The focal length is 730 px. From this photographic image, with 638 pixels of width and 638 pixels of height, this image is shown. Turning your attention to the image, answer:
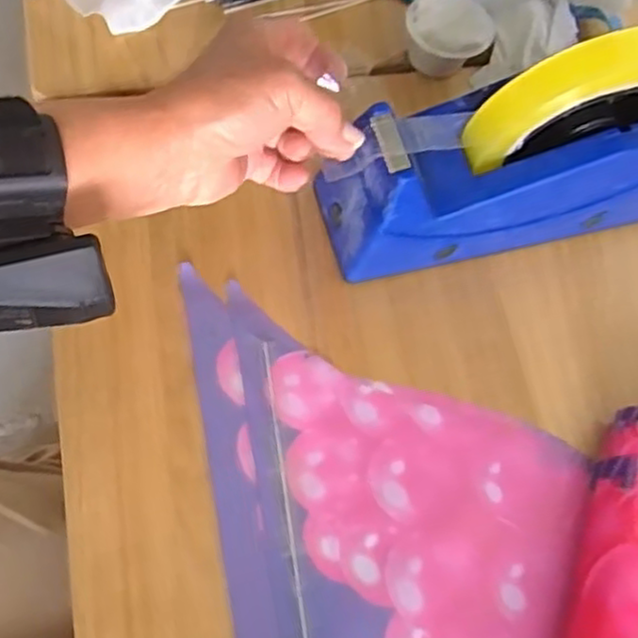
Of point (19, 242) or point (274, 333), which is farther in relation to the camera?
point (274, 333)

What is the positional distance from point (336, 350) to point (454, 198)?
0.104m

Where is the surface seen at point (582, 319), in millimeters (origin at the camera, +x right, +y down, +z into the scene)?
(150, 0, 466)

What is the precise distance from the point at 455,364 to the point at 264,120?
19.2 centimetres

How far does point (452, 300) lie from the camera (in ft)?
1.469

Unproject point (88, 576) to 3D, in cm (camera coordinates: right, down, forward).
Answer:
(-11.9, 13.3, 35.8)

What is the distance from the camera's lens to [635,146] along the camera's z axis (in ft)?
1.275

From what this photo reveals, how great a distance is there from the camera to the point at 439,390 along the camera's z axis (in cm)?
43.0

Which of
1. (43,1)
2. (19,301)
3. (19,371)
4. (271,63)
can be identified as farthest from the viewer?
(19,371)

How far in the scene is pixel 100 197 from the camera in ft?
0.995

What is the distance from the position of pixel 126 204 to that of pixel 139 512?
6.40 inches

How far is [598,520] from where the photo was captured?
404 millimetres

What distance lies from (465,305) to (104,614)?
0.265 metres

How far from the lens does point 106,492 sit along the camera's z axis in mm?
369

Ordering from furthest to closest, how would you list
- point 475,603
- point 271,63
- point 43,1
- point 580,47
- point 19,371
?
point 19,371 → point 43,1 → point 475,603 → point 580,47 → point 271,63

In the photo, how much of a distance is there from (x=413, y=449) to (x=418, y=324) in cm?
7.3

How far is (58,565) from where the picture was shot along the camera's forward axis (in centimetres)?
37.5

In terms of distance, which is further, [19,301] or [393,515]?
[393,515]

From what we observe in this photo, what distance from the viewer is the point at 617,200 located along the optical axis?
0.441 meters

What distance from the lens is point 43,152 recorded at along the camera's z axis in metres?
0.268

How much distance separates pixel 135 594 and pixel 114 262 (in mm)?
186

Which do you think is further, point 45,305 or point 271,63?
point 271,63

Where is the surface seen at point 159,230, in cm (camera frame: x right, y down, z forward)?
(-9.6, -5.3, 42.4)
